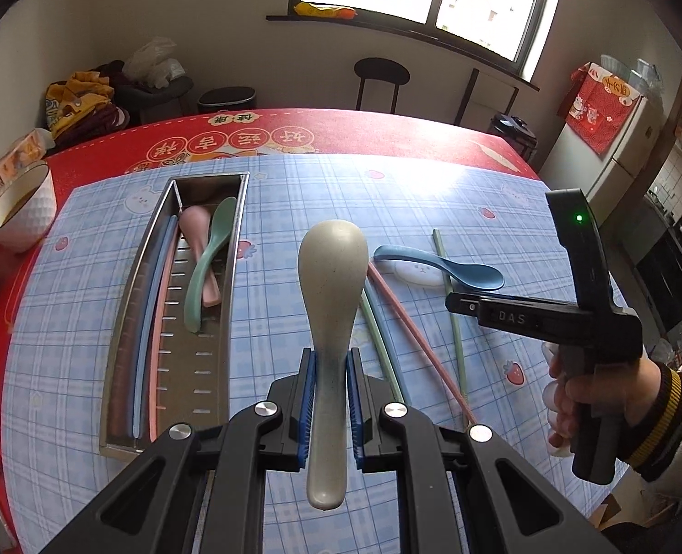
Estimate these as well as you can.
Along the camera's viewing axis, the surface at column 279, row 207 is 12.3 in out.
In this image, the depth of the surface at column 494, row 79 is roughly 43.2 in.
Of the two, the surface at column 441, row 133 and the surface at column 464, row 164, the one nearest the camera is the surface at column 464, row 164.
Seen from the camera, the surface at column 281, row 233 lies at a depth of 11.4 in.
